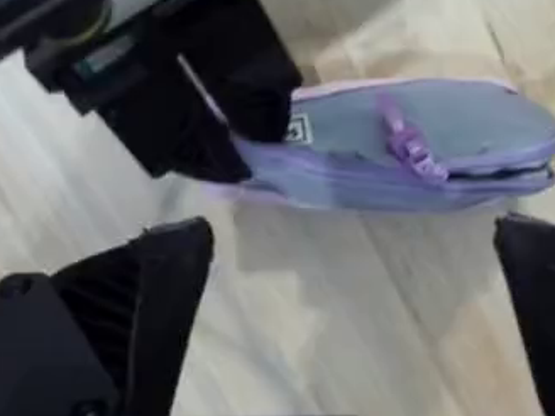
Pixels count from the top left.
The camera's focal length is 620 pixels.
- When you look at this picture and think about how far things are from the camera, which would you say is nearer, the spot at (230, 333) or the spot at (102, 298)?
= spot at (102, 298)
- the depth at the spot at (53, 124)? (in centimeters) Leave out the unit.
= 42.8
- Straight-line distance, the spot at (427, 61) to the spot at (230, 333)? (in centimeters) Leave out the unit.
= 23.3
